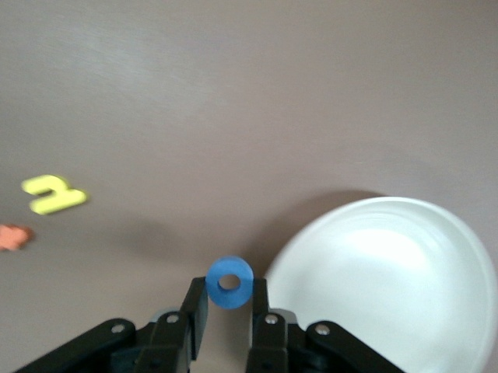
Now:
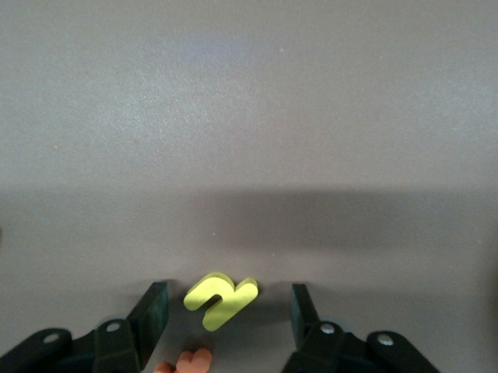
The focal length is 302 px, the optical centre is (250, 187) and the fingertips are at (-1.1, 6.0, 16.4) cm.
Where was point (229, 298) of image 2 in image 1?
[60, 194]
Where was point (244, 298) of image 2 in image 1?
[72, 198]
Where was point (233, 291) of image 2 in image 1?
[66, 191]
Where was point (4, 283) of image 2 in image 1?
out of view
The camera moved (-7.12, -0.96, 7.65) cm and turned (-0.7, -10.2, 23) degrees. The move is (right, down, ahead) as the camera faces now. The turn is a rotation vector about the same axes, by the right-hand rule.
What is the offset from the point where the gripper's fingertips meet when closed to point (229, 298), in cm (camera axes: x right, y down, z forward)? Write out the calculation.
Same point in image 1: (60, 194)
Lens distortion: small
Without the rotation = (60, 194) rotated by (0.7, 10.2, -23) degrees = (142, 247)
Parallax in x = 142 − 229 = -87 px
Pixels from centre = 142 − 250 = -108 px
Depth = (focal length × move right − pixels from centre × move ahead) / parallax = (302 × (-7.12) − (-108) × 7.65) / (-87) = (-2150.24 − (-826.2)) / (-87) = -1324.04 / (-87) = 15.2 cm
Right of the camera = (x − centre x) × depth / focal length = (229 − 250) × 15.2 / 302 = -1.1 cm
Down from the camera = (y − centre y) × depth / focal length = (298 − 187) × 15.2 / 302 = 5.6 cm
From the fingertips = (right, down, depth) − fingertips = (-1.1, 5.6, 15.2) − (-1.1, 6.0, 16.4) = (0.0, -0.4, -1.2) cm
Would closing now pinch that exact spot? yes
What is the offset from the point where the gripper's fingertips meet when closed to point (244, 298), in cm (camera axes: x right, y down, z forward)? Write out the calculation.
Same point in image 1: (72, 198)
Lens distortion: small
Without the rotation = (72, 198) rotated by (0.7, 10.2, -23) degrees = (153, 247)
Parallax in x = 153 − 244 = -91 px
Pixels from centre = 153 − 250 = -97 px
Depth = (focal length × move right − pixels from centre × move ahead) / parallax = (302 × (-7.12) − (-97) × 7.65) / (-91) = (-2150.24 − (-742.05)) / (-91) = -1408.19 / (-91) = 15.5 cm
Right of the camera = (x − centre x) × depth / focal length = (244 − 250) × 15.5 / 302 = -0.3 cm
Down from the camera = (y − centre y) × depth / focal length = (298 − 187) × 15.5 / 302 = 5.7 cm
From the fingertips = (right, down, depth) − fingertips = (-0.3, 5.7, 15.5) − (-1.1, 6.0, 16.4) = (0.8, -0.3, -0.9) cm
Would closing now pinch that exact spot? yes
